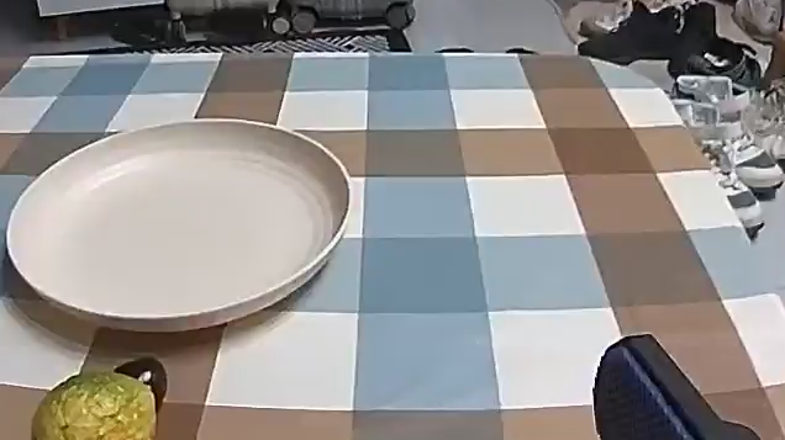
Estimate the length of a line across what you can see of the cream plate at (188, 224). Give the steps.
Actual size: about 20.4 cm
Edge pixels: (7, 249), (350, 204)
Size in the image = sqrt((350 - 7)^2 + (249 - 204)^2) = 346 px
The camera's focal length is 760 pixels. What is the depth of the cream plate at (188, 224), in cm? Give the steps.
Distance = focal length * actual size / size in the image = 760 * 20.4 / 346 = 44.8 cm
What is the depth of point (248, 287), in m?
0.409
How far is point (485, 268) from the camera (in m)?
0.412
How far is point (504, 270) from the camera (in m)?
0.408
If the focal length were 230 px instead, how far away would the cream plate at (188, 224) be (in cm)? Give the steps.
Distance = focal length * actual size / size in the image = 230 * 20.4 / 346 = 13.6 cm
